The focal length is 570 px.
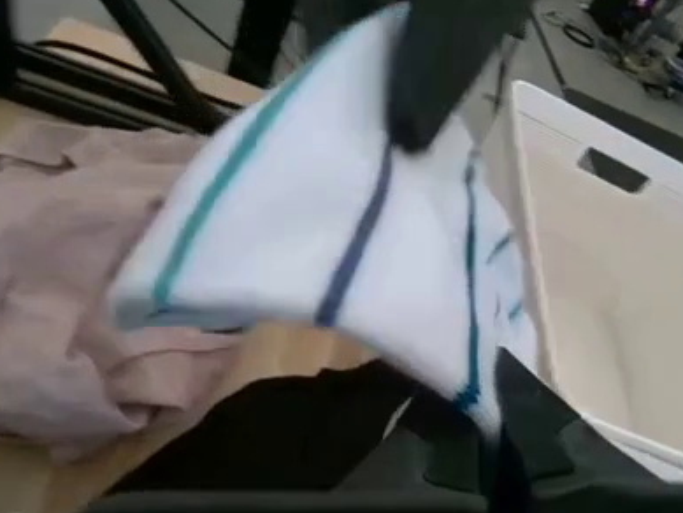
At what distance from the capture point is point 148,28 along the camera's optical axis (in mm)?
540

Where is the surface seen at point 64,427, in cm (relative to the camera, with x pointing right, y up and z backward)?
(-16.0, -10.0, -34.5)

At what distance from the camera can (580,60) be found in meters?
4.027

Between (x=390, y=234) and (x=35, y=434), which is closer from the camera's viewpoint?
(x=390, y=234)

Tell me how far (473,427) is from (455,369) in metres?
0.014

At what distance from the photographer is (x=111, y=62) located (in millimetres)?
667

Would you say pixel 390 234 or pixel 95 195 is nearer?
pixel 390 234

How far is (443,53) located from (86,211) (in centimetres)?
34.7

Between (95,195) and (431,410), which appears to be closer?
(431,410)

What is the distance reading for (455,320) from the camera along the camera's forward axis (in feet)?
0.300

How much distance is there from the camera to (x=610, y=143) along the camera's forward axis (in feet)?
1.811

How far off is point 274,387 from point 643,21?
203.72 inches

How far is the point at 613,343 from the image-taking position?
644 millimetres

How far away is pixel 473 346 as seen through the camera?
0.092m

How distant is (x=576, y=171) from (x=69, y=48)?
56.1 cm

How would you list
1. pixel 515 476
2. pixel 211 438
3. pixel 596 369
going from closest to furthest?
pixel 515 476
pixel 211 438
pixel 596 369

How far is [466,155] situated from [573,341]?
1.888ft

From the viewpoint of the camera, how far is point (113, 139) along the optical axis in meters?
0.490

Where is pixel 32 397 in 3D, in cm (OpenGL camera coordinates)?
(-16.9, -7.9, -33.0)

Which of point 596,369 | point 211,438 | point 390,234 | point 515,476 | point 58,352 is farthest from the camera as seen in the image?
point 596,369

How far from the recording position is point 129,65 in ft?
2.219

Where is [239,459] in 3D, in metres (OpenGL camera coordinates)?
(-0.066, -0.134, -0.377)

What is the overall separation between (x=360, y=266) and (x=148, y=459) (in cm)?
37.4
